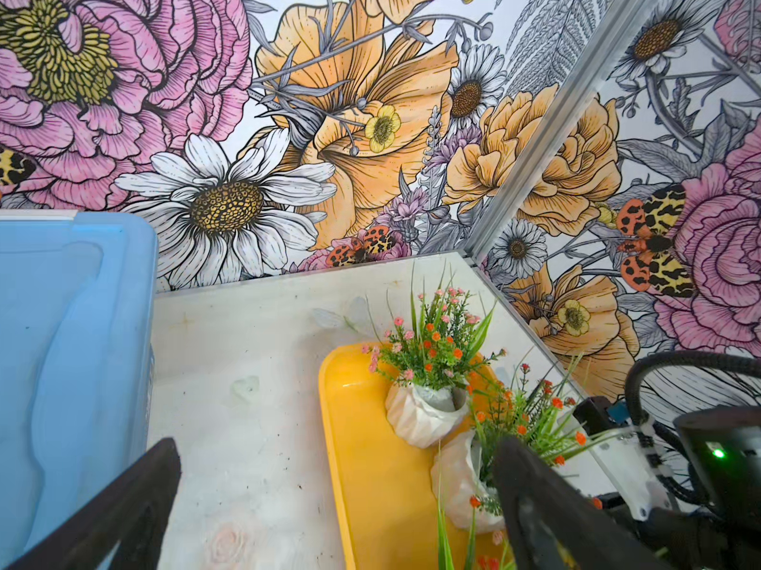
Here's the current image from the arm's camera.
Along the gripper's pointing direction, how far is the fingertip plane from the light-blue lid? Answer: 7.8 centimeters
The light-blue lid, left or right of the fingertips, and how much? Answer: left: 19.3 centimeters
